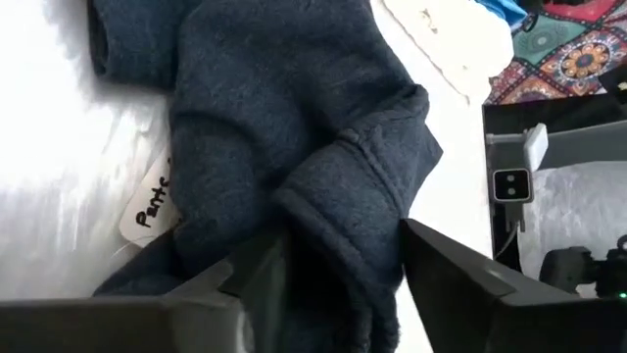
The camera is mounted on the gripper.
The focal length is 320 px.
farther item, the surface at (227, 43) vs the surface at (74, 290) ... surface at (227, 43)
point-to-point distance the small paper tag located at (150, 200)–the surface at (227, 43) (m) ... 0.072
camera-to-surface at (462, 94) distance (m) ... 0.409
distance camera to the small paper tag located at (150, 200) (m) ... 0.128
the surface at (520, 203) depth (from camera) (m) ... 0.428
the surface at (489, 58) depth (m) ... 0.355
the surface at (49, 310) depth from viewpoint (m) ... 0.036
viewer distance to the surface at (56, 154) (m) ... 0.109
